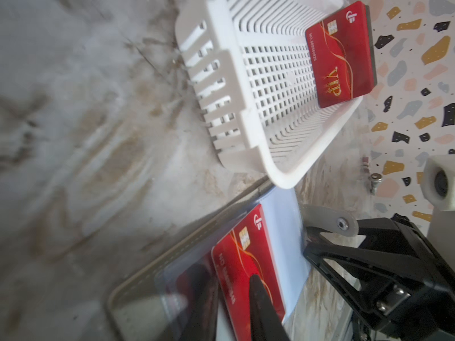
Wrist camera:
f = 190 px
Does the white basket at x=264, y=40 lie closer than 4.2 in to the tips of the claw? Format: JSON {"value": false}
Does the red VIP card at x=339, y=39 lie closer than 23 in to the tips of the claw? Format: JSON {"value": true}
